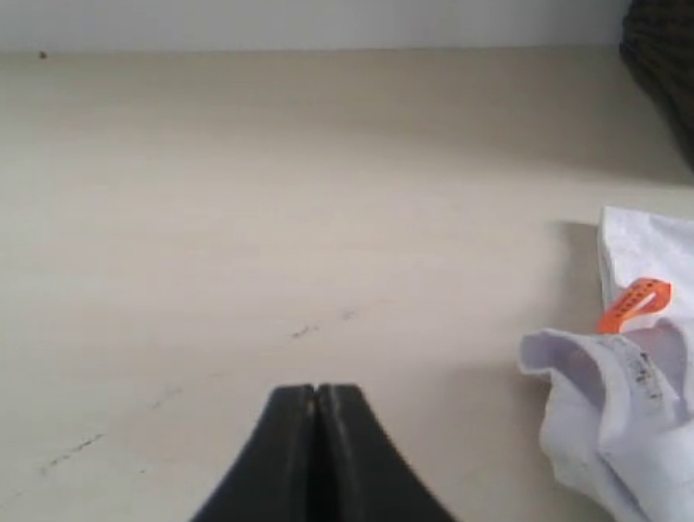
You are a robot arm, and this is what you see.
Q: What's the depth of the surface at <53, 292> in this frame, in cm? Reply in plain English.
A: It's about 40.9 cm away.
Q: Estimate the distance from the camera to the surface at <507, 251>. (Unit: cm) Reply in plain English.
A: Depth: 43.7 cm.
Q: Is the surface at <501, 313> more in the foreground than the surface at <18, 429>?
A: no
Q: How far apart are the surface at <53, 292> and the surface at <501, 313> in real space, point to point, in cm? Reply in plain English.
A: 23.4 cm
